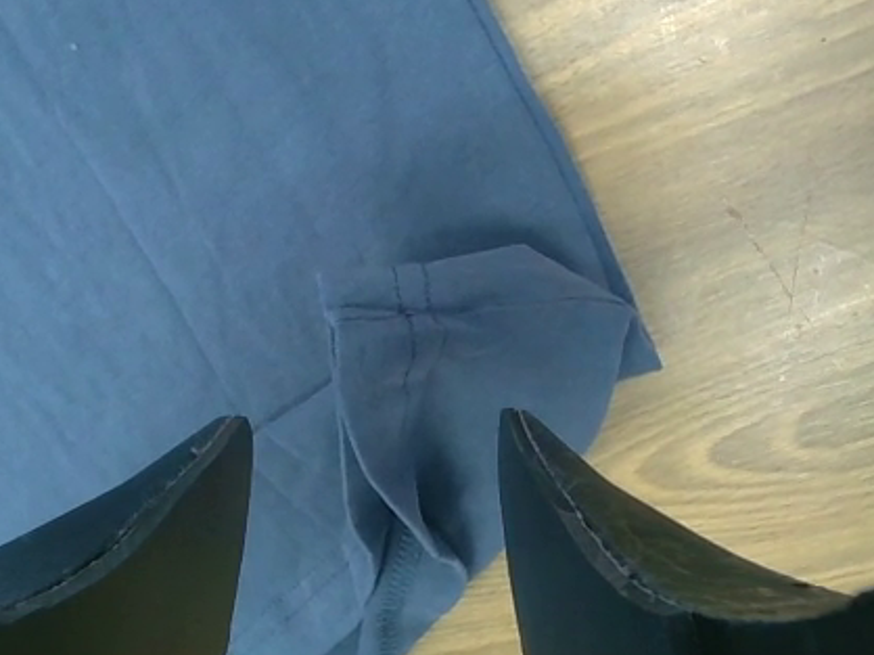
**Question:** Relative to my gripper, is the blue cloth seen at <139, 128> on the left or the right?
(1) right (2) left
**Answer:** 2

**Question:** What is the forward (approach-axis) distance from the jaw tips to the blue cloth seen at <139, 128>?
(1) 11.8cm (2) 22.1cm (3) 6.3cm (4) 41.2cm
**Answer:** 1

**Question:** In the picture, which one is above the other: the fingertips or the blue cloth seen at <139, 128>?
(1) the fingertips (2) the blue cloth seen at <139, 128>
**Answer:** 2

